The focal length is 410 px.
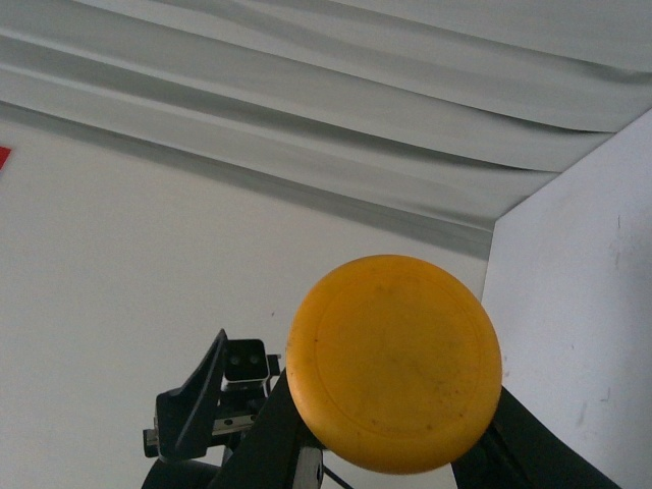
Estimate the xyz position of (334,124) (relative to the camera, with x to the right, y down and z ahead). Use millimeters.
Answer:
(12, -190, 617)

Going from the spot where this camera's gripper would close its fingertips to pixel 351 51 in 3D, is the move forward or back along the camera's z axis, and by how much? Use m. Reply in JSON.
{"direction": "forward", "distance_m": 0.369}

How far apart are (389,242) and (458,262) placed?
0.501 feet

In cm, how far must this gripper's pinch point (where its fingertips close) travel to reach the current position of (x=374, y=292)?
3.4

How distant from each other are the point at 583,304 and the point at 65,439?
35.64 inches

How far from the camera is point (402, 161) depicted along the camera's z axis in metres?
0.69

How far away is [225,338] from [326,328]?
23.9 centimetres

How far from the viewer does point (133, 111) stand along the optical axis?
70.3cm

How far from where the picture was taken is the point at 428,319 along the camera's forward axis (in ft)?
0.23

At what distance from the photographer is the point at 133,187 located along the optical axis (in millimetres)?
849

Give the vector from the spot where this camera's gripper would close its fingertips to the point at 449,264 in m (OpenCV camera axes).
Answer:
(0.252, 0.009, 0.758)

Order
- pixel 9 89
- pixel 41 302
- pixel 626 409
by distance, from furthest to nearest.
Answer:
pixel 41 302
pixel 9 89
pixel 626 409

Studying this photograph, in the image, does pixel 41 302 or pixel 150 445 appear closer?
pixel 150 445

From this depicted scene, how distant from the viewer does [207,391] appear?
0.27 meters

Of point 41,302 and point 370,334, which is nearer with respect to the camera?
point 370,334

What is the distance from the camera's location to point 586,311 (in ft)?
1.67

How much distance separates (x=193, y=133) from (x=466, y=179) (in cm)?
49.7

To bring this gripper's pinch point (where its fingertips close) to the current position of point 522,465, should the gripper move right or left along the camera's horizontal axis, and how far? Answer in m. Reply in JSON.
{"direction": "right", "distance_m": 0.021}

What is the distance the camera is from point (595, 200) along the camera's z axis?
1.796 feet

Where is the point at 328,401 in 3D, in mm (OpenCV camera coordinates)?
(0, 24, 63)

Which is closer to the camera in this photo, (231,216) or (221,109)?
(221,109)

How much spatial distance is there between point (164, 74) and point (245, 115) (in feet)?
0.42

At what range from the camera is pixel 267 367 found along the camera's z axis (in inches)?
12.94

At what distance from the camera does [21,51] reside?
0.60 meters

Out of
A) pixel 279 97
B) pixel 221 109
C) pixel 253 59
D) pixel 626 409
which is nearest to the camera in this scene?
pixel 626 409

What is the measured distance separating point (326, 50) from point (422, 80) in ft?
0.40

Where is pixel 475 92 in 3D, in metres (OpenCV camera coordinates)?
(0.183, -0.194, 0.497)
